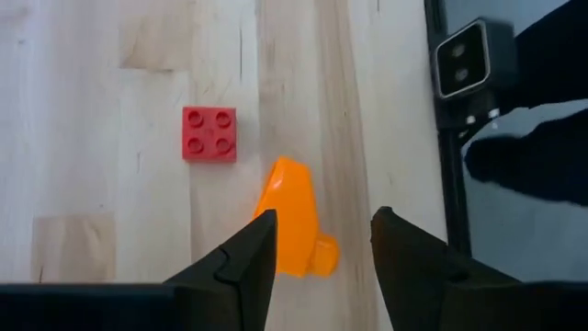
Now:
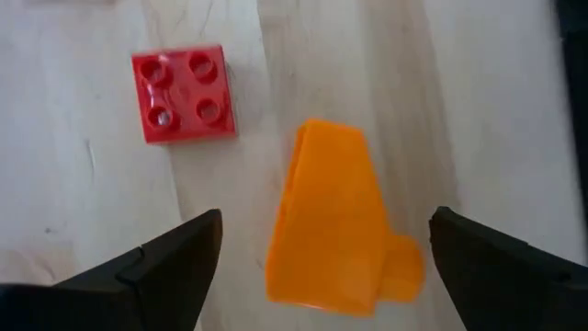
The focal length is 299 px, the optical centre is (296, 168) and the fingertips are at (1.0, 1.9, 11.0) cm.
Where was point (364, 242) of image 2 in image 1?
[304, 234]
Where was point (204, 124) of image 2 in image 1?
[218, 152]
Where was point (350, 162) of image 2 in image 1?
[301, 185]
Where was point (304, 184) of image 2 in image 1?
[276, 198]
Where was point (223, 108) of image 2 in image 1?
[231, 145]
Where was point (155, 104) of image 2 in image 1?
[193, 136]
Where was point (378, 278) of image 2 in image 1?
[309, 259]
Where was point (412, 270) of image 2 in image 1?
[330, 256]
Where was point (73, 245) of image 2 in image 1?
[115, 216]
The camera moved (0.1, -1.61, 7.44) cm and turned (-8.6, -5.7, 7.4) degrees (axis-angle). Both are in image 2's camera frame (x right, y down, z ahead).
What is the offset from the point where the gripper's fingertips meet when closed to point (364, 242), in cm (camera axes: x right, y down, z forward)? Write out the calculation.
In image 1: (304, 234)
Lens distortion: small
Without the rotation = (304, 234) rotated by (8.6, 5.7, -7.4) degrees = (339, 185)
Disparity in y = 185 - 242 = -57 px
Pixels from centre = 185 - 168 = 17 px
Depth = (focal length · move down - pixels from centre · move ahead) / disparity = (299 · (-1.61) - 17 · 7.44) / (-57) = (-481.39 - 126.48) / (-57) = -607.87 / (-57) = 10.7 cm
Right of the camera = (x - centre x) · depth / focal length = (364 - 296) · 10.7 / 299 = 2.4 cm
Down from the camera = (y - centre y) · depth / focal length = (242 - 168) · 10.7 / 299 = 2.6 cm
Offset = (right, down, depth) - fingertips = (2.4, 2.6, 10.7) - (1.0, 1.9, 11.0) = (1.4, 0.7, -0.3) cm
Between the fingers? yes
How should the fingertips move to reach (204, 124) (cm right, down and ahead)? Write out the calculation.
In image 1: (218, 152)
Lens distortion: small
Without the rotation = (218, 152) rotated by (8.6, 5.7, -7.4) degrees = (244, 116)
Disparity in x = 244 - 204 = 40 px
Pixels from centre = 244 - 296 = -52 px
Depth = (focal length · move right - pixels from centre · move ahead) / disparity = (299 · 0.1 - (-52) · 7.44) / 40 = (29.9 - (-386.88)) / 40 = 416.78 / 40 = 10.4 cm
Right of the camera = (x - centre x) · depth / focal length = (204 - 296) · 10.4 / 299 = -3.2 cm
Down from the camera = (y - centre y) · depth / focal length = (124 - 168) · 10.4 / 299 = -1.5 cm
Offset = (right, down, depth) - fingertips = (-3.2, -1.5, 10.4) - (1.0, 1.9, 11.0) = (-4.2, -3.4, -0.6) cm
Between the fingers? no
